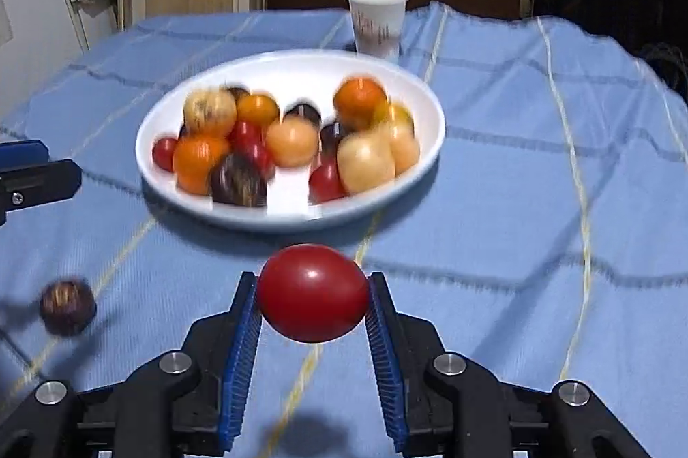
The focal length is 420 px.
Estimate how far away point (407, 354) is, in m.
0.08
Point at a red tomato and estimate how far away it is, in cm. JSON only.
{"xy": [313, 292], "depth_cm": 10.8}
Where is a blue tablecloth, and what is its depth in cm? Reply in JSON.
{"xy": [619, 206], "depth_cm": 25.0}
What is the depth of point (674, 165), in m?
0.29
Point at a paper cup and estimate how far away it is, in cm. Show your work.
Pixel: (377, 18)
Edges: (351, 16), (403, 24)
Size in pixels = √((403 - 351)² + (24 - 16)²) = 53 px
True size ≈ 6.1 cm
Distance = focal length · true size / size in pixels = 420 · 6.1 / 53 = 48.3 cm
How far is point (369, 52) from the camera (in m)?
0.48
